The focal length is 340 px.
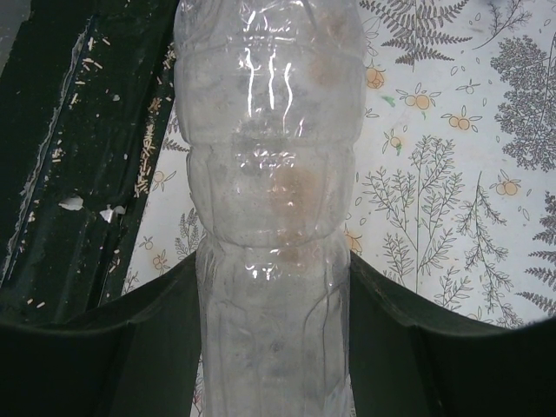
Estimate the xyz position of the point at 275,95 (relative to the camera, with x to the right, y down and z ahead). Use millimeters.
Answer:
(-1, -28, 83)

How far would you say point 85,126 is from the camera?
0.270 metres

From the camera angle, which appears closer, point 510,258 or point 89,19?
point 510,258

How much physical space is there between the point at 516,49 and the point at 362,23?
0.131 meters

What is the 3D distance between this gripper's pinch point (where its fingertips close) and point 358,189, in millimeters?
128

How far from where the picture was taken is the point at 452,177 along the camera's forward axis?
25.9 centimetres

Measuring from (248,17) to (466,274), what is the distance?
0.235 m

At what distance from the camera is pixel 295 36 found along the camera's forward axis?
0.267 ft

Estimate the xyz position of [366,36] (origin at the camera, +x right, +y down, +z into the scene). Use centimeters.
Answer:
(7.4, -14.8, 28.6)

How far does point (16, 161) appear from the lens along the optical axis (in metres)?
0.257

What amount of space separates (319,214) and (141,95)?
0.243m

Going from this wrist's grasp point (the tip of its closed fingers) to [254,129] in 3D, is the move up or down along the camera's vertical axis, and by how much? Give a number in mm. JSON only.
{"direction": "up", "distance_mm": 39}

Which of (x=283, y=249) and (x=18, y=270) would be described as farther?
(x=18, y=270)

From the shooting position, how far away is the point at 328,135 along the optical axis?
3.53 inches

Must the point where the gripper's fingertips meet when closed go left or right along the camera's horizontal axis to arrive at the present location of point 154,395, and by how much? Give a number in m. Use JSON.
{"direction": "left", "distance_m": 0.027}

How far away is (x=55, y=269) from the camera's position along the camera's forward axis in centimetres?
24.5

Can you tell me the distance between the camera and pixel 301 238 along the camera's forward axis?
0.090 metres

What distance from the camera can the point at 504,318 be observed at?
9.32 inches

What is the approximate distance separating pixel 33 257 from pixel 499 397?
0.289 meters

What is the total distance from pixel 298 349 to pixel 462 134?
24.4 cm

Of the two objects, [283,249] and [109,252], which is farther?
[109,252]

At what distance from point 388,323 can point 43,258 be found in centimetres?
25.9

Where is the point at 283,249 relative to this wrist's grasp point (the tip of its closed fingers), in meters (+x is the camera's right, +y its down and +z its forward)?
(0.003, -0.009, -0.060)

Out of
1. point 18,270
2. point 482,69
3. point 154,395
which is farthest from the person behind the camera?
point 482,69

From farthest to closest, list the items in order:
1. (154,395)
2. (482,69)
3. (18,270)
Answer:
1. (482,69)
2. (18,270)
3. (154,395)

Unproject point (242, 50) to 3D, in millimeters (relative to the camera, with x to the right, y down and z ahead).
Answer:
(-9, -39, 81)

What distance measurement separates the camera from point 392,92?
0.901 ft
